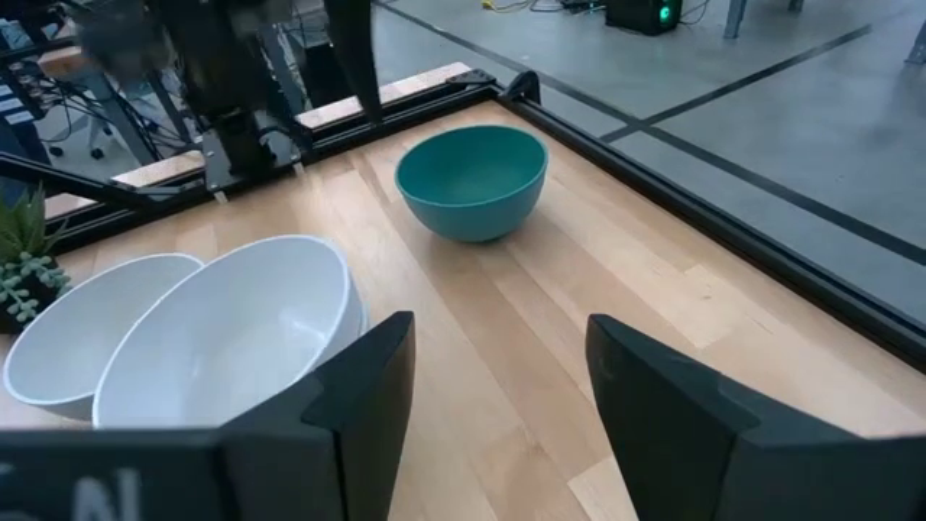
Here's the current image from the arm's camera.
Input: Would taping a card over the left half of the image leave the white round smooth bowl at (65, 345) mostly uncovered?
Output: No.
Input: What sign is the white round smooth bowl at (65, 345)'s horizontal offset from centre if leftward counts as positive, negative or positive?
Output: Positive.
